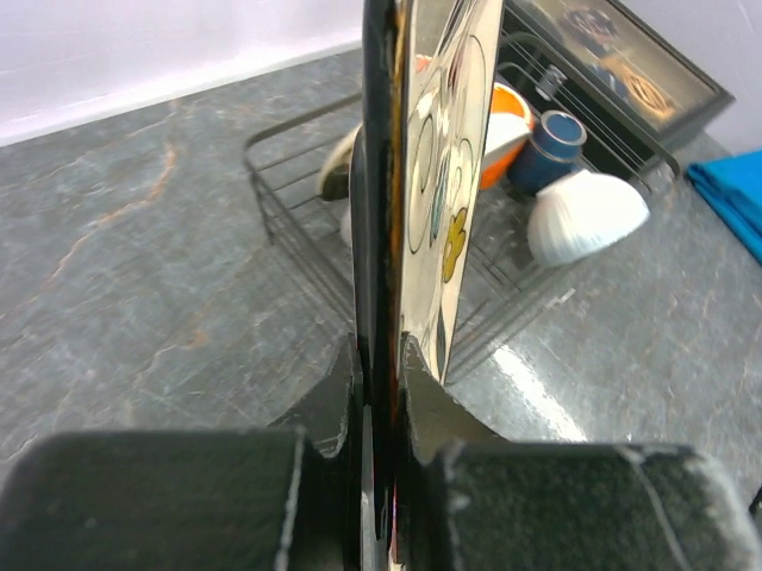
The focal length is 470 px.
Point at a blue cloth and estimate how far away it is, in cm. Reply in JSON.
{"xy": [729, 183], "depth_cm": 65.3}
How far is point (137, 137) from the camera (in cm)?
47.8
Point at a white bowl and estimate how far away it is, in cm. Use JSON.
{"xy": [586, 211], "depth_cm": 43.0}
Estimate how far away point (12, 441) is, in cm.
33.0
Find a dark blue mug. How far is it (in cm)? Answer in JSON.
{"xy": [549, 157], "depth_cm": 49.9}
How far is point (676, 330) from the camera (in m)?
0.544
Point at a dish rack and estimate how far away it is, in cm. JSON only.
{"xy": [504, 284], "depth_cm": 50.8}
